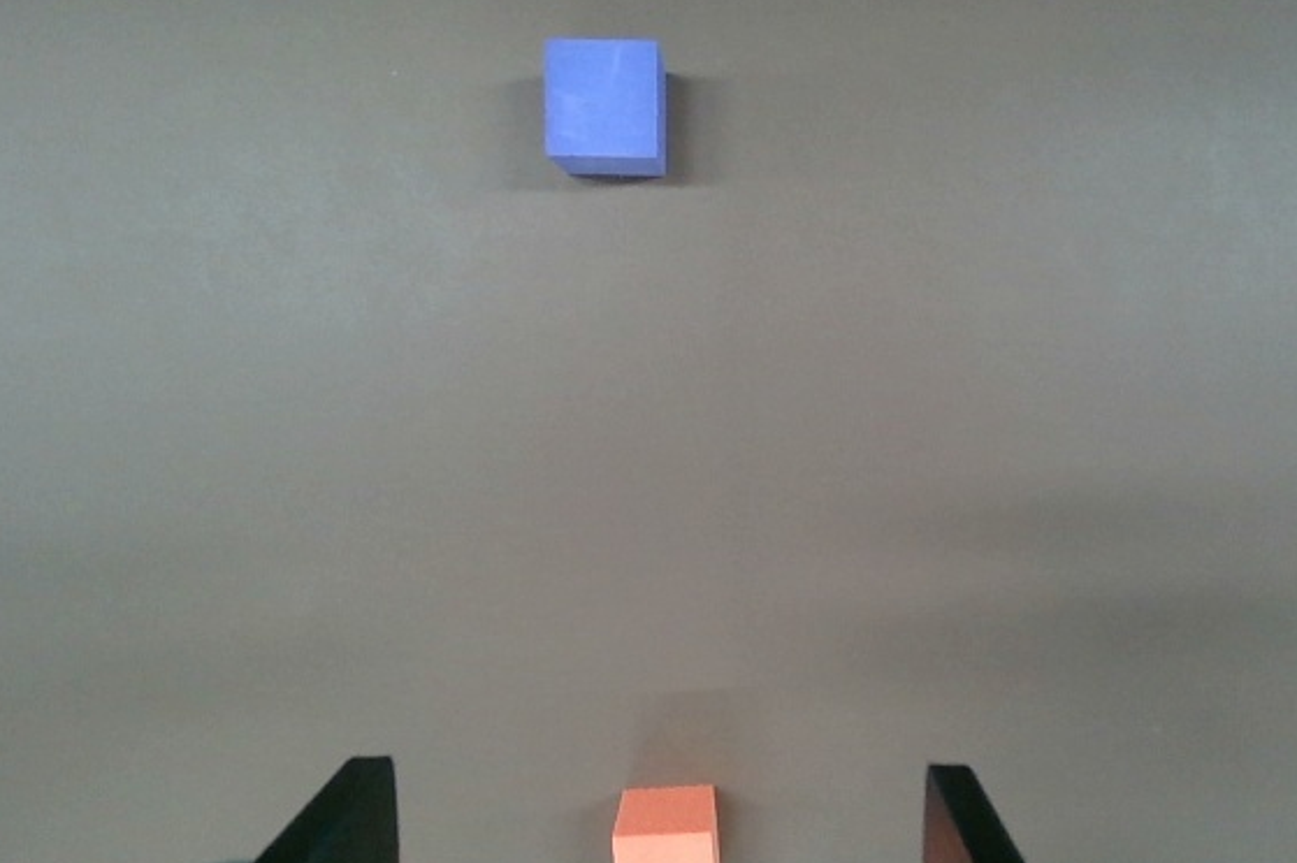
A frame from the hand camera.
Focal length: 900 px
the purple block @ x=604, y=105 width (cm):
6.5
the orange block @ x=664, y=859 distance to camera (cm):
54.0
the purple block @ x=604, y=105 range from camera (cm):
47.2
